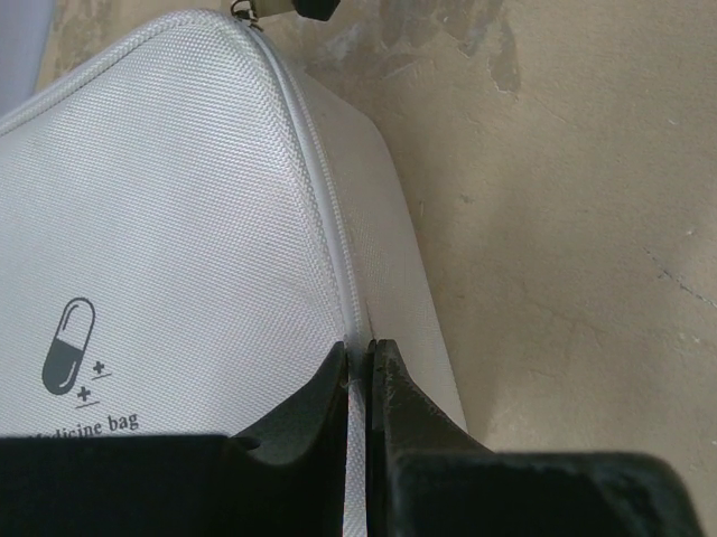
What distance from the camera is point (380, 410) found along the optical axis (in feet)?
0.31

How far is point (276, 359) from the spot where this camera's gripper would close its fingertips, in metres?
0.04

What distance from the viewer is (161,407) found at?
0.19m

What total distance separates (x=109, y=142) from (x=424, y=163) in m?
0.13

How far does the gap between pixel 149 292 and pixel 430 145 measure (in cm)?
14.0

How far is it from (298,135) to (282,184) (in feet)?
0.05

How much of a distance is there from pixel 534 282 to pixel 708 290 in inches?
2.67

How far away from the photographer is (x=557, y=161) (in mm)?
207

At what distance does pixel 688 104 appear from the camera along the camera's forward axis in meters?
0.19

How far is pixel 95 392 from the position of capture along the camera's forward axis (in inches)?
7.79

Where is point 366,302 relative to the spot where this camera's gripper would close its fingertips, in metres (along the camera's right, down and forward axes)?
(-0.001, -0.016, 0.004)

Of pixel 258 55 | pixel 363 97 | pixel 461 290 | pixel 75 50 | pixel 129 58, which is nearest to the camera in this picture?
pixel 258 55

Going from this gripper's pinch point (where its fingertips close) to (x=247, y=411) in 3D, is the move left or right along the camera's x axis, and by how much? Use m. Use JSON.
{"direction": "left", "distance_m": 0.043}

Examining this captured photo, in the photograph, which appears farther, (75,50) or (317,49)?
(75,50)

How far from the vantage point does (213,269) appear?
174 mm

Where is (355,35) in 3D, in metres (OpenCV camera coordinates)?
(-0.001, -0.122, 0.252)

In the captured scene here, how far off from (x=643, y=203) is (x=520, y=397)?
99 mm

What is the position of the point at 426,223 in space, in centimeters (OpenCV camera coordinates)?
(3.3, -2.2, 23.2)

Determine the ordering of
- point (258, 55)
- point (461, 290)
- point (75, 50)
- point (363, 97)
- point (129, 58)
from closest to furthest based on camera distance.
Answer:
1. point (258, 55)
2. point (129, 58)
3. point (461, 290)
4. point (363, 97)
5. point (75, 50)

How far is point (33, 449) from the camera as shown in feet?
0.12

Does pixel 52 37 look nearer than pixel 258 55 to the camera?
No

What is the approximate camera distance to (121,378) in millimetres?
193

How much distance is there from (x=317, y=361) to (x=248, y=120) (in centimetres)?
8.3

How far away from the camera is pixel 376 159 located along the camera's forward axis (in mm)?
215

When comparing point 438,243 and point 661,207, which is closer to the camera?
point 661,207

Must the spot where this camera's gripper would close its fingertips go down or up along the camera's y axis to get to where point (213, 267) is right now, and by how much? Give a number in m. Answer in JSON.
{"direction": "up", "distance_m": 0.027}

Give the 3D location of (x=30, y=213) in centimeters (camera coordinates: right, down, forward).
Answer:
(-13.5, -2.3, 20.9)
